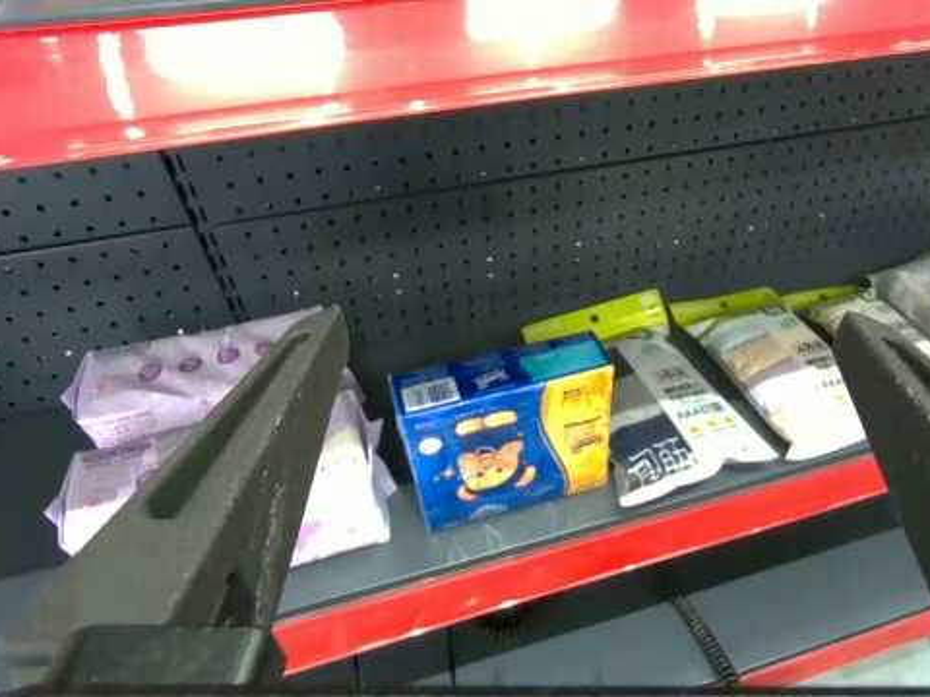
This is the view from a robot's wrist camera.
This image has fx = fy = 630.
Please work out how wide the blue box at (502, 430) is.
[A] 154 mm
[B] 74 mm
A
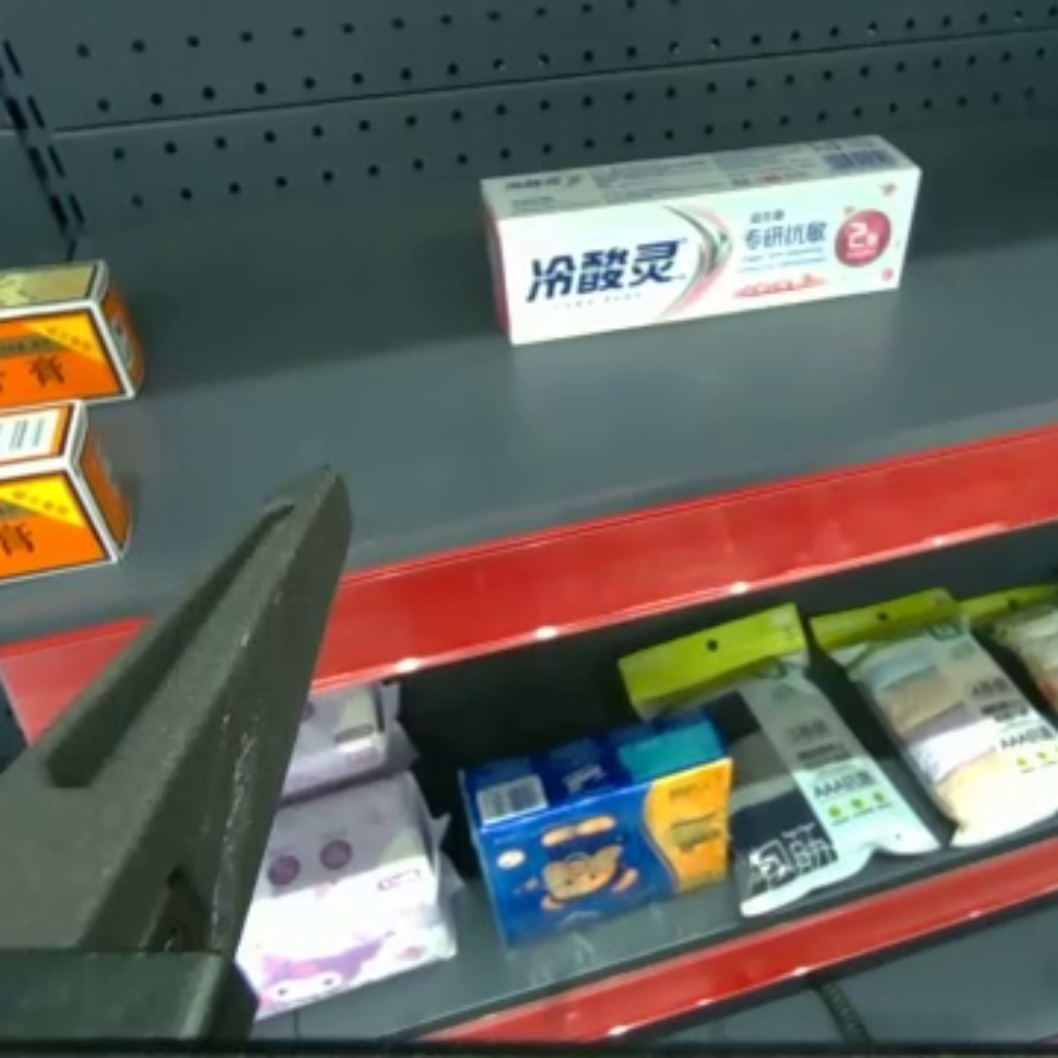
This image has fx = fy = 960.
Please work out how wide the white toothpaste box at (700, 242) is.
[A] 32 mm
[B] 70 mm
B
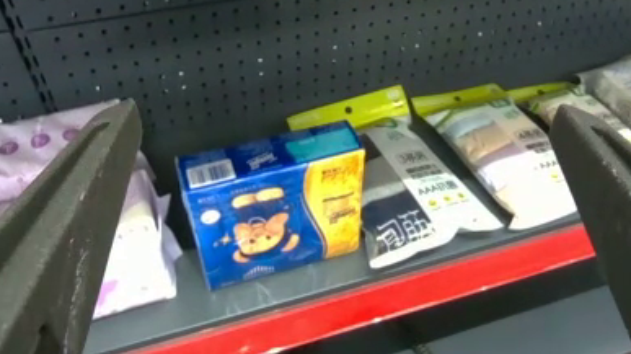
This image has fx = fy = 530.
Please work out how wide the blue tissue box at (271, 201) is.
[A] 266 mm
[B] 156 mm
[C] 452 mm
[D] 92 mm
B
